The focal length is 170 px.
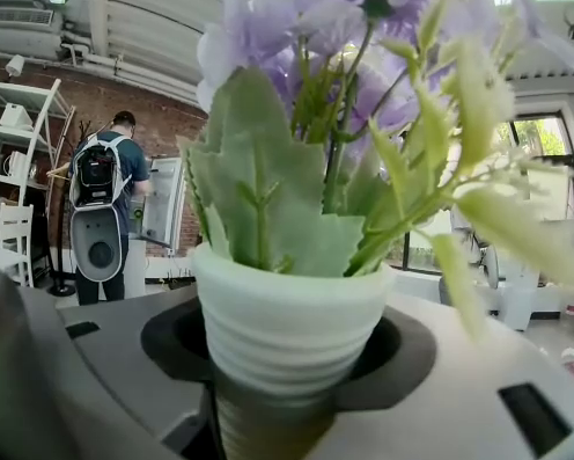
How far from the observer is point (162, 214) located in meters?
1.316

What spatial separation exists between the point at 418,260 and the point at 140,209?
3479 mm

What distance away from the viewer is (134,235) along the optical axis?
1.422m

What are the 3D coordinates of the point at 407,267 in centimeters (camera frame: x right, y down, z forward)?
(175.3, 59.8, 228.5)

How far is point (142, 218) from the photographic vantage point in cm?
136.4

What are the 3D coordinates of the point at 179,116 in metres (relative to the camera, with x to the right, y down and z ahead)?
(-1.518, -1.517, 1.883)

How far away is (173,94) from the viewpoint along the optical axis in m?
1.617

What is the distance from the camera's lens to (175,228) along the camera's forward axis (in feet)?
4.304

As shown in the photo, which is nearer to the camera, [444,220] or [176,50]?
[176,50]

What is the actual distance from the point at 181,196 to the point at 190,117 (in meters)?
1.562

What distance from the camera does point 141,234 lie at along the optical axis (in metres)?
1.377

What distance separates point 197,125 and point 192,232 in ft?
5.080

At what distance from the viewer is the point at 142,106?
1511mm

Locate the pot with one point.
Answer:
[289,301]

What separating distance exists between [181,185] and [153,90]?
161.4cm

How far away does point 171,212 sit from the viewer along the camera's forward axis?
1.298 metres
